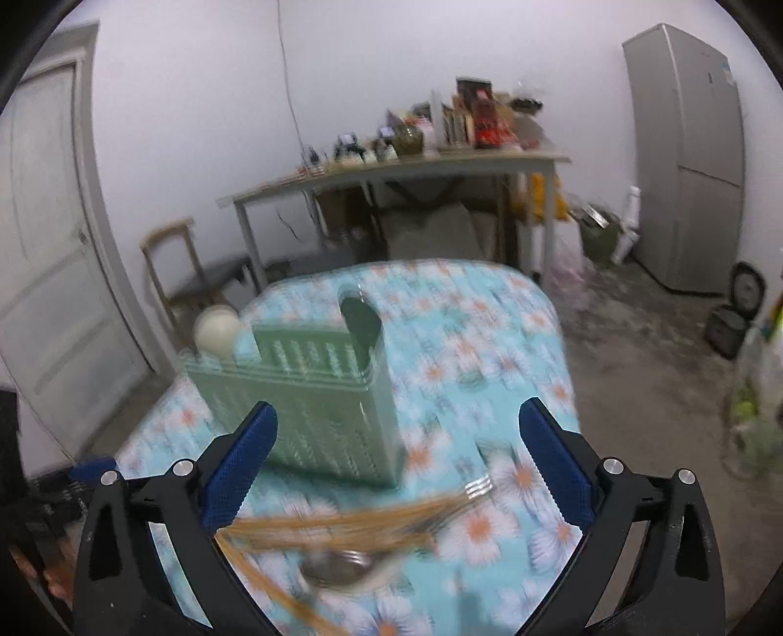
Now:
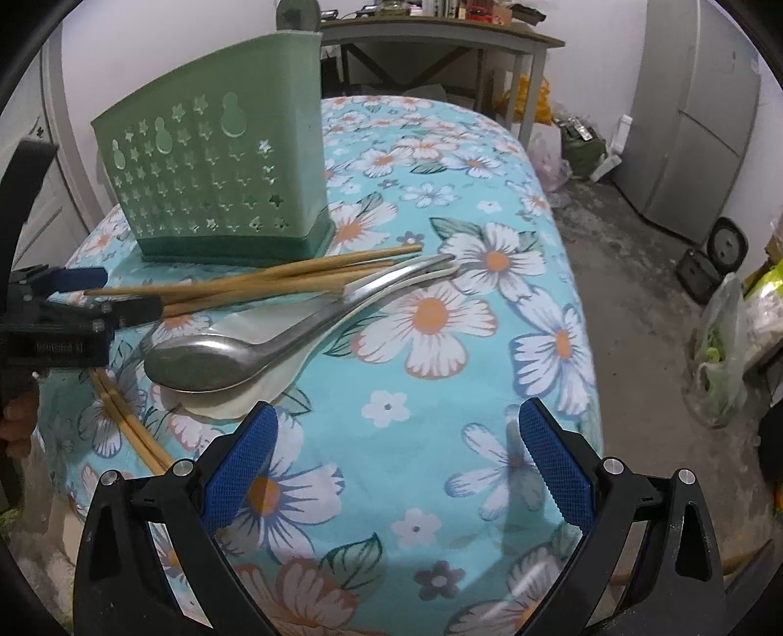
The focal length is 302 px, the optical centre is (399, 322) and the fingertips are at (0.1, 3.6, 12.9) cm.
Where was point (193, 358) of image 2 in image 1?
[331, 564]
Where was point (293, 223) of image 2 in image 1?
[384, 472]
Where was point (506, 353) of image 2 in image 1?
[524, 544]
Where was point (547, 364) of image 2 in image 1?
[549, 543]
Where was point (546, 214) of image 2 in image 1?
[567, 406]
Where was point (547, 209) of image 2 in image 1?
[568, 398]
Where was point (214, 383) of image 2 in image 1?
[348, 576]
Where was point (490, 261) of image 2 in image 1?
[518, 477]
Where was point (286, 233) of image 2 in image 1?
[378, 478]
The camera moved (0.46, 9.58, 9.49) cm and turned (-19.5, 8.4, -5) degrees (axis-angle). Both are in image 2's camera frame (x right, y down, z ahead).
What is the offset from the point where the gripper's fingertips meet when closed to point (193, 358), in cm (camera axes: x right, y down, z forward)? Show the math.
Match in image 1: (331, 564)
Lens distortion: too large to triangulate
Estimated depth ≈ 11.3 cm
Right of the camera ≈ -9.4 cm
Down from the camera ≈ 1.7 cm
From the fingertips = (right, down, depth) − fingertips = (-9.4, 1.7, 11.3) − (0.1, 3.6, 12.9) = (-9.5, -1.9, -1.6) cm
Would the fingertips close on that exact spot? no
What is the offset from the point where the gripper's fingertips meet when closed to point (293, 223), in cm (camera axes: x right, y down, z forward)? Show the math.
Match in image 1: (384, 472)
Lens distortion: too large to triangulate
Estimated depth ≈ 15.9 cm
Right of the camera ≈ -6.1 cm
Down from the camera ≈ -5.7 cm
From the fingertips = (right, down, depth) − fingertips = (-6.1, -5.7, 15.9) − (0.1, 3.6, 12.9) = (-6.2, -9.3, 3.0) cm
Would the fingertips close on that exact spot? no
